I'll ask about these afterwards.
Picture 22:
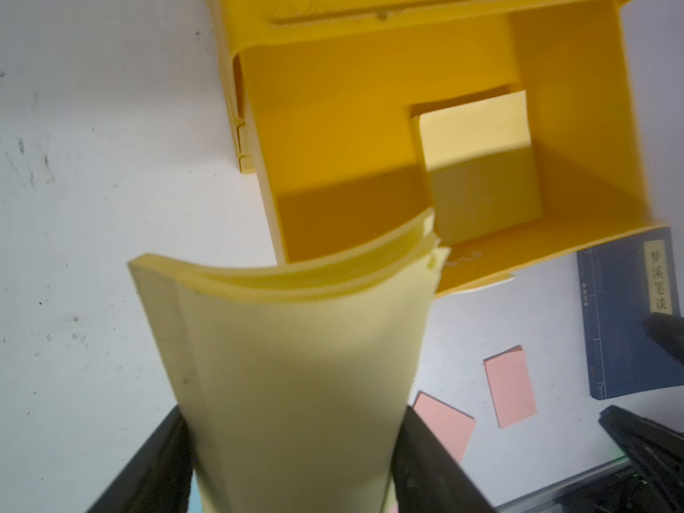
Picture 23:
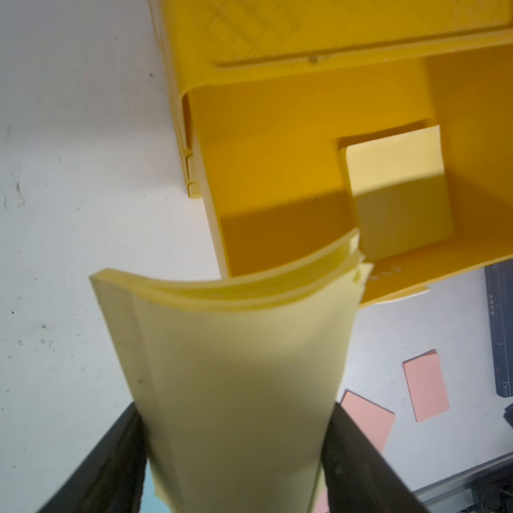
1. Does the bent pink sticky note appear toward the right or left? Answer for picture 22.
Right.
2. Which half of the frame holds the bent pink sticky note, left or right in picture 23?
Right.
